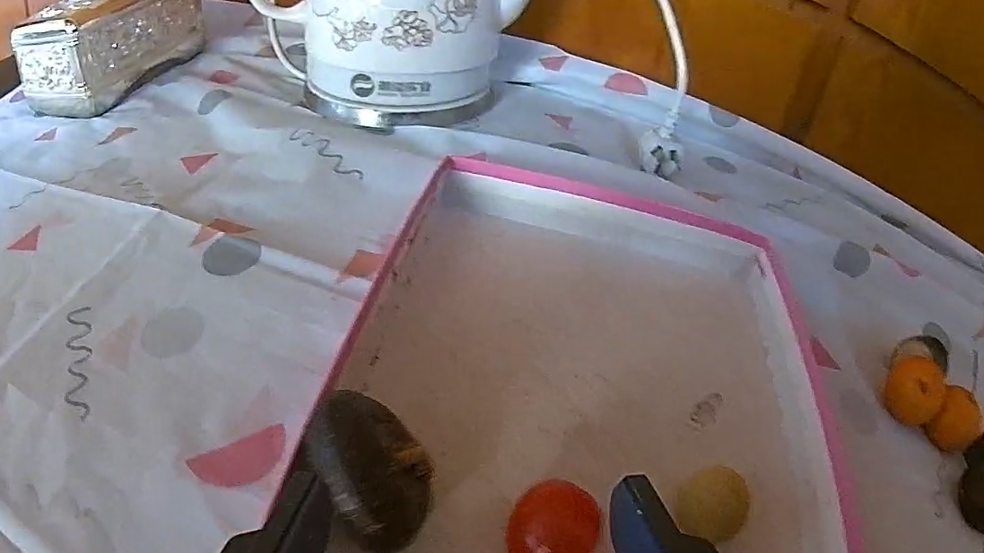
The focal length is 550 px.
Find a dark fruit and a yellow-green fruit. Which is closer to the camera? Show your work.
Dark fruit: pixel (375, 474), depth ≈ 14.3 cm
Yellow-green fruit: pixel (715, 501), depth ≈ 16.6 cm
Comparison: 14.3 < 16.6
Closer: dark fruit
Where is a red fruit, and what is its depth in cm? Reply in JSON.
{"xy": [552, 528], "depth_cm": 15.2}
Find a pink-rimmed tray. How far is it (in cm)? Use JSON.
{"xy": [598, 195], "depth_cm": 28.3}
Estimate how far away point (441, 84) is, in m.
0.357
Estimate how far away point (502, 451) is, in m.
0.193
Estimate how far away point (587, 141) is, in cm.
38.8
